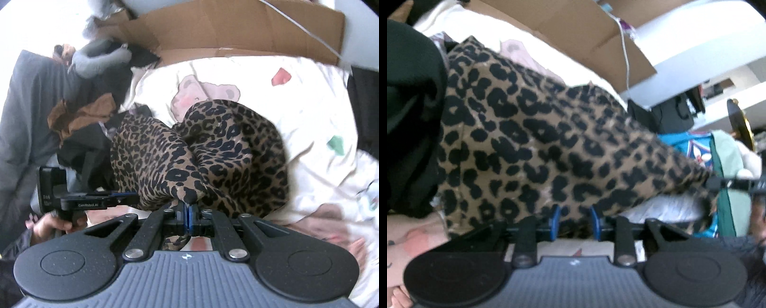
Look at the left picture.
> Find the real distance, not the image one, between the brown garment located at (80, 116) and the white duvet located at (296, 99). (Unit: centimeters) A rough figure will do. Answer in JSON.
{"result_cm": 76}
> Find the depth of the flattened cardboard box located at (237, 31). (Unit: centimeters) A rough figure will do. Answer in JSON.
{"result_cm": 46}
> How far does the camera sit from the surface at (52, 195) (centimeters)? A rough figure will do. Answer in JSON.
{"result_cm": 24}
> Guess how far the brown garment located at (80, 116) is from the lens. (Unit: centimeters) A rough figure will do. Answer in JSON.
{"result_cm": 62}
